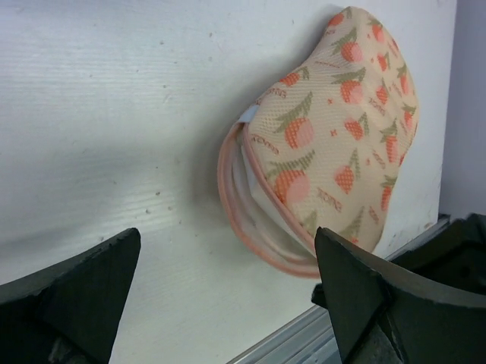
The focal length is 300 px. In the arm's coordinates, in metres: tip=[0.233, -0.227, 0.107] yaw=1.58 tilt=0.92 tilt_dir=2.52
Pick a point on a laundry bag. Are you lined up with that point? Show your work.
Laundry bag: pixel (342, 136)
Where the gripper would land if lowered vertically: (147, 203)
Error right in the image ≈ 0.135 m
Error up in the image ≈ 0.051 m
Image right, in the arm's axes = (cos(yaw), sin(yaw)) = (cos(1.58), sin(1.58)) = (-0.009, 1.000)
Image up, in the arm's axes = (-sin(yaw), cos(yaw)) = (-1.000, -0.009)
Move = error right · image right + error up · image up = 0.135 · (-0.009, 1.000) + 0.051 · (-1.000, -0.009) = (-0.052, 0.135) m
New position = tip + move = (0.233, -0.227) + (-0.052, 0.135) = (0.181, -0.092) m
Length of the move = √((-0.052)² + 0.135²) = 0.145 m
Lined up (within 0.02 m)? 0.145 ≥ 0.02, so no
